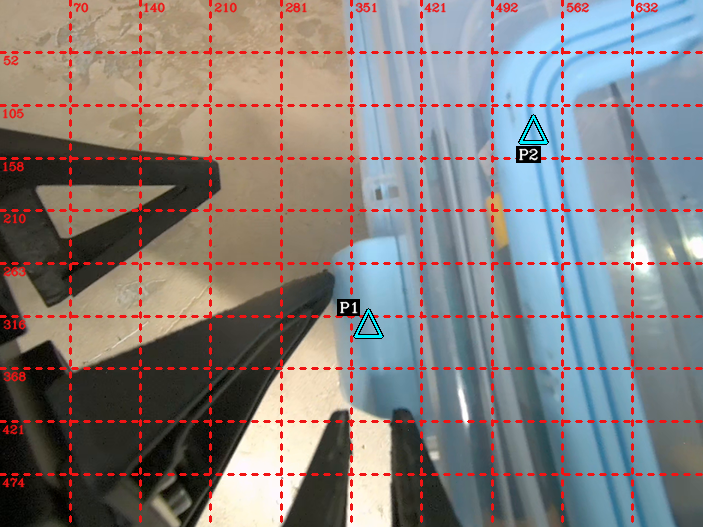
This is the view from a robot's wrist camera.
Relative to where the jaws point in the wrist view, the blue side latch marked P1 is 15 millimetres up.
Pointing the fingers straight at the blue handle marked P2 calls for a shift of 39 millimetres to the right and 68 millimetres up.
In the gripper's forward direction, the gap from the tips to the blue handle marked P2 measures 24 millimetres.
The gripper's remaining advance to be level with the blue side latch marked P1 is 24 millimetres.
